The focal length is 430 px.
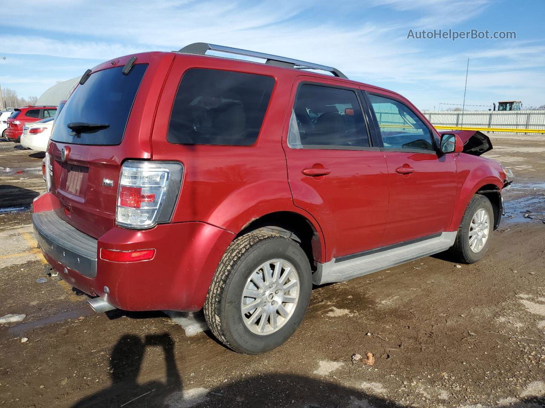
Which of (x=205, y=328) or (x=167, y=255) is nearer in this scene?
(x=167, y=255)

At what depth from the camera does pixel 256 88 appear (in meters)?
3.08

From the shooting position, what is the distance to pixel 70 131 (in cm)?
324

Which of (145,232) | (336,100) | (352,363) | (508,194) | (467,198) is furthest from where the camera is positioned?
(508,194)

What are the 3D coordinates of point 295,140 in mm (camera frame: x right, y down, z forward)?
(172, -471, 3215)

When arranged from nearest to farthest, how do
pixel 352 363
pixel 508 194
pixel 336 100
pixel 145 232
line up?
1. pixel 145 232
2. pixel 352 363
3. pixel 336 100
4. pixel 508 194

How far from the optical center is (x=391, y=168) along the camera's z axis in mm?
3834

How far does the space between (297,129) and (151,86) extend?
44.2 inches

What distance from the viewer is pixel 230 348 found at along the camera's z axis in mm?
2994

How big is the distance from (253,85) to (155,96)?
29.6 inches

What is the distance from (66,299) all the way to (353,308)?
2601mm

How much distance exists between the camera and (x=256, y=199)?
286cm

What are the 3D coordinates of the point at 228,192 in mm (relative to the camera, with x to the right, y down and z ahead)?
(-282, -74, 2750)

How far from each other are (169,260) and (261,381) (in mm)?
975

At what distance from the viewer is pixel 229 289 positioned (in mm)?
2768

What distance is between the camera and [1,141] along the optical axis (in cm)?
2441

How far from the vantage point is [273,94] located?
10.4 ft

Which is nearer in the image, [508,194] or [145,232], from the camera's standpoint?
[145,232]

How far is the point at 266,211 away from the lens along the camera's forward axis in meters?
2.92

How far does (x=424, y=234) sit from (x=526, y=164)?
43.4 ft

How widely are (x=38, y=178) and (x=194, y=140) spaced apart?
32.8 feet

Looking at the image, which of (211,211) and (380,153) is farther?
(380,153)

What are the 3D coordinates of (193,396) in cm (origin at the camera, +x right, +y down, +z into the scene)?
(-47, 115, 260)
